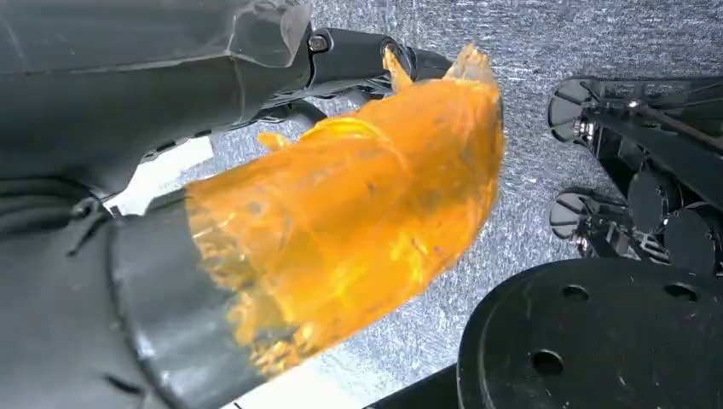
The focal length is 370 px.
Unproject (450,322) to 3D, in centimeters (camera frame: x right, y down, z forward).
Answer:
(23.0, 32.2, 101.2)

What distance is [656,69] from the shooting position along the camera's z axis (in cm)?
49.7

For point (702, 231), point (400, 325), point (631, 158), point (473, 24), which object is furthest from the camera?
point (400, 325)

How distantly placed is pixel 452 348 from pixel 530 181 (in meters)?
0.597

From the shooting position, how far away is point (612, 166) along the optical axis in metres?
0.468

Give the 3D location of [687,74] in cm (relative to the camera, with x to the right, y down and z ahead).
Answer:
(42.5, -17.6, 48.0)

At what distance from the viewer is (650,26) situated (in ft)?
1.572

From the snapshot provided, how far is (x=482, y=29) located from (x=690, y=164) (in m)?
0.411

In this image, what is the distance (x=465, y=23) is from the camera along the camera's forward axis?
623 mm

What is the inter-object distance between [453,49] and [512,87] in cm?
12.6

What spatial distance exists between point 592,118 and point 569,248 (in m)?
0.302

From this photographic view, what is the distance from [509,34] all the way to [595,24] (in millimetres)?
123

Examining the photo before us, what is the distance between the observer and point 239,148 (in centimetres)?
118.8

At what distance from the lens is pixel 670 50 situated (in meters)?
0.478

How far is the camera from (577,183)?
0.640 m

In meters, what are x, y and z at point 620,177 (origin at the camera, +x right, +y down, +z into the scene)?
(0.322, -0.037, 0.461)

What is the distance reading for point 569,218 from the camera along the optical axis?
0.676 meters

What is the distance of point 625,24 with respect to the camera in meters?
0.494

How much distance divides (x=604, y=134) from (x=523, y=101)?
193mm

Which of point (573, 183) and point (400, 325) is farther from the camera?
point (400, 325)

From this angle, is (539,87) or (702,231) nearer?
(702,231)

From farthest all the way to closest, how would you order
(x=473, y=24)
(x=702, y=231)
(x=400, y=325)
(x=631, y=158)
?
(x=400, y=325), (x=473, y=24), (x=631, y=158), (x=702, y=231)
